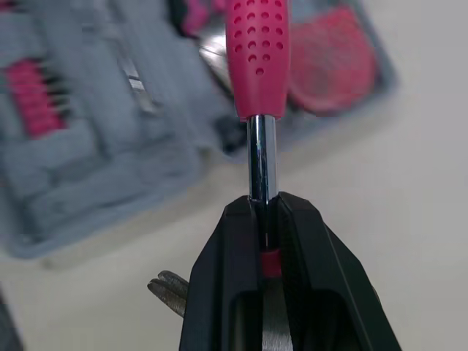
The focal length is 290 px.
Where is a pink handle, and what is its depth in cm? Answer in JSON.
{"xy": [257, 23], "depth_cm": 9.5}
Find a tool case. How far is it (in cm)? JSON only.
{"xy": [88, 161], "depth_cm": 16.7}
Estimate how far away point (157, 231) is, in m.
0.175
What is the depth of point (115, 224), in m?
0.175
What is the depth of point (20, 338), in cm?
16.9
